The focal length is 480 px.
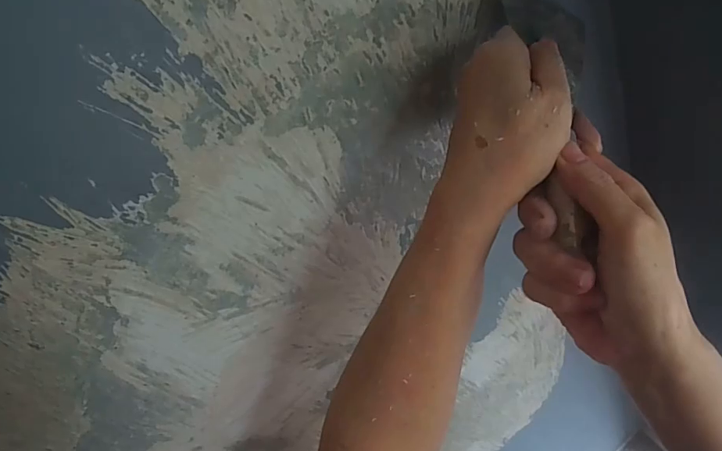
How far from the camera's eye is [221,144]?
0.754 ft

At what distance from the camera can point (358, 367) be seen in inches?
10.11

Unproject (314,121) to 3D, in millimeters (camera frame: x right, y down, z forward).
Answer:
(-25, -54, 247)

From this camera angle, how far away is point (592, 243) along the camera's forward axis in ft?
0.661

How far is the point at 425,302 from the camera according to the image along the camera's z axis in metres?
0.228

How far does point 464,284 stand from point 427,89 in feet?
0.379

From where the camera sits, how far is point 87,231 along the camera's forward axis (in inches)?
8.51

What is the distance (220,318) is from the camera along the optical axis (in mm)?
283

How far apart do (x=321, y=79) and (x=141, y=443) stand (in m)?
0.278

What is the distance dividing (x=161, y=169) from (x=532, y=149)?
0.176 metres

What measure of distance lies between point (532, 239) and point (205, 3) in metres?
0.185

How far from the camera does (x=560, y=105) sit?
0.207m

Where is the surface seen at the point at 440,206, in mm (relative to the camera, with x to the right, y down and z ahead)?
(37, -9, 223)

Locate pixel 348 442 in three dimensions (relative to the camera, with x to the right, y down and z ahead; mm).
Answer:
(-11, 121, 251)

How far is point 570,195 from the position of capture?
0.677 feet

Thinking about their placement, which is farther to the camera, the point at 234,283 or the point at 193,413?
the point at 193,413

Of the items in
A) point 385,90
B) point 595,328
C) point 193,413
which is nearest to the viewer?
point 595,328

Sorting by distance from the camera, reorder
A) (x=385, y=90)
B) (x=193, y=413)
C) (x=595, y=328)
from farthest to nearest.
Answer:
(x=193, y=413)
(x=385, y=90)
(x=595, y=328)

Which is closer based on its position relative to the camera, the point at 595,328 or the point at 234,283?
the point at 595,328

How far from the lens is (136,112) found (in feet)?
0.655

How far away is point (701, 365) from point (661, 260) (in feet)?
0.205

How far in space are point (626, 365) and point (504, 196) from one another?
0.337 ft
